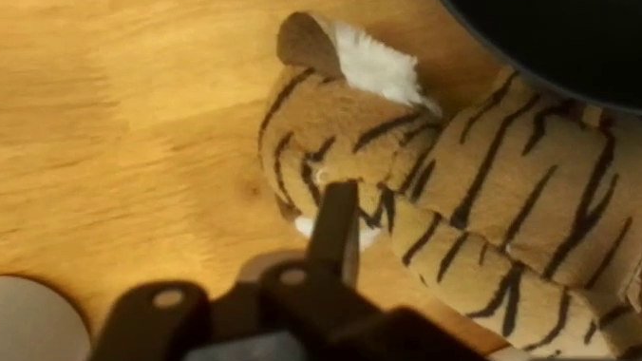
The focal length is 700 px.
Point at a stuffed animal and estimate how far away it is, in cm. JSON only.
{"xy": [518, 189], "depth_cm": 18.0}
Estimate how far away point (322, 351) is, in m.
0.10
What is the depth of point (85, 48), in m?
0.24
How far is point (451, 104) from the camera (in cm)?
25.2
